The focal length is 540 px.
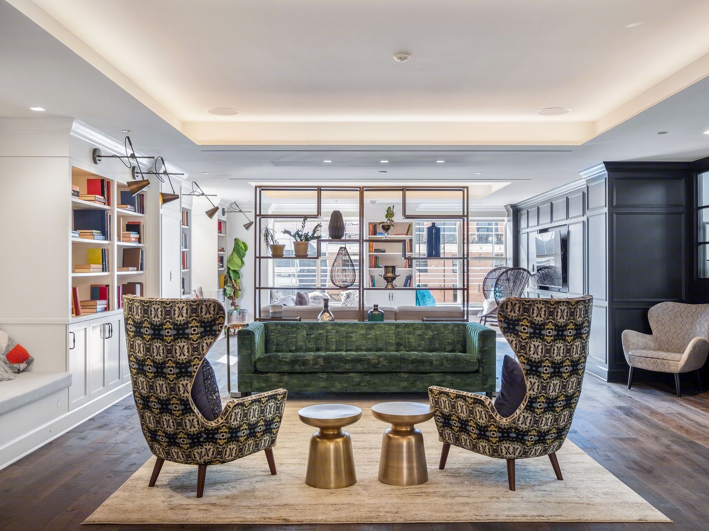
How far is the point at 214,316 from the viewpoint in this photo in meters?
2.87

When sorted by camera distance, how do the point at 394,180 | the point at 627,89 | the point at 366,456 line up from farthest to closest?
1. the point at 394,180
2. the point at 627,89
3. the point at 366,456

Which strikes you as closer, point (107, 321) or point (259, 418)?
point (259, 418)

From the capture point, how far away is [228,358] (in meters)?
5.37

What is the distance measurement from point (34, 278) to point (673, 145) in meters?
5.79

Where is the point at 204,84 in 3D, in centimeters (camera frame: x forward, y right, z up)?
(420, -116, 141)

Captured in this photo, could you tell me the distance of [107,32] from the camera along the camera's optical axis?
3232 millimetres

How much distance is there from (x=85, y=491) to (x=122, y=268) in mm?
2989

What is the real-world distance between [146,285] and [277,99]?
2.83 meters

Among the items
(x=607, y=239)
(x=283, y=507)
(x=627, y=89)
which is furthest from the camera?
(x=607, y=239)

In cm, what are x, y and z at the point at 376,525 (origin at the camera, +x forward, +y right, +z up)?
(264, 11, -127)

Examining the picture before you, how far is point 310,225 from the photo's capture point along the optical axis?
31.6 feet

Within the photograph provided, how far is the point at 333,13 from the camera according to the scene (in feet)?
9.71

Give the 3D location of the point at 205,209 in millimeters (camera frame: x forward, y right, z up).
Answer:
(9366, -2572, 971)

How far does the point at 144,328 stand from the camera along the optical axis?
288cm

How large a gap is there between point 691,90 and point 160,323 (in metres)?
3.63

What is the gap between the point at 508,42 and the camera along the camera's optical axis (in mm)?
3330

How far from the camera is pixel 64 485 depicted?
319 cm

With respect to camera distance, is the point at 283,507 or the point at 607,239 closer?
the point at 283,507

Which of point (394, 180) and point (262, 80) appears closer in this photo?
point (262, 80)

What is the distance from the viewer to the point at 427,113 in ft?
16.5

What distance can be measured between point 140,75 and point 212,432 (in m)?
2.69

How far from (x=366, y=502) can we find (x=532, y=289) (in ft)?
22.8
